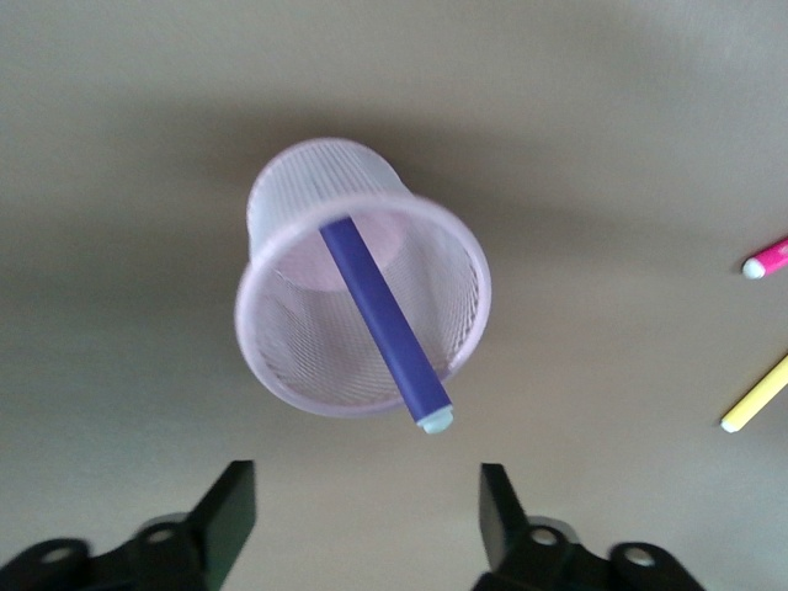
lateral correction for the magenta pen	right
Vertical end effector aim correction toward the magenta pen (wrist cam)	up
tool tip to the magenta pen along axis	0.184 m
